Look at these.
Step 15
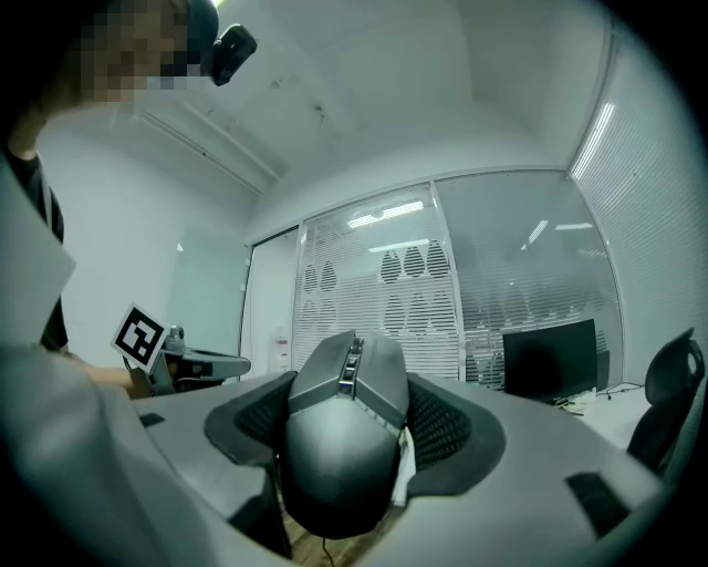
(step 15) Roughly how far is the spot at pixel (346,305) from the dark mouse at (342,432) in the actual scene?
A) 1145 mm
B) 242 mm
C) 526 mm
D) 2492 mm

A) 1145 mm

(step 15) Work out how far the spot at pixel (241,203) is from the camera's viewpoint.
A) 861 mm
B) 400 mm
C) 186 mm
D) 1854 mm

D) 1854 mm

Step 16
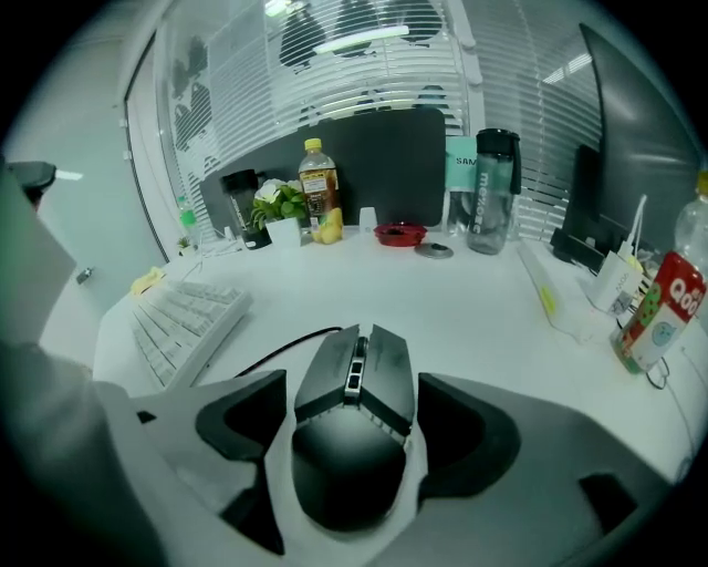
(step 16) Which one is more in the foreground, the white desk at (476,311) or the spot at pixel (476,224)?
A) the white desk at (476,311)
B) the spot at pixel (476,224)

A) the white desk at (476,311)

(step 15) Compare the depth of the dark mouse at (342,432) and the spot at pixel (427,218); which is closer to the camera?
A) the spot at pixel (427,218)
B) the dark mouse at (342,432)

B) the dark mouse at (342,432)

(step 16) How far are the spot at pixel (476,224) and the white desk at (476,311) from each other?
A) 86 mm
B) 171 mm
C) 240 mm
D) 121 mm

B) 171 mm

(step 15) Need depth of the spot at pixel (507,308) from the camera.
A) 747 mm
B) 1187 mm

A) 747 mm

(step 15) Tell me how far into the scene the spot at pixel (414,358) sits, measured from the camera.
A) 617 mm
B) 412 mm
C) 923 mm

C) 923 mm

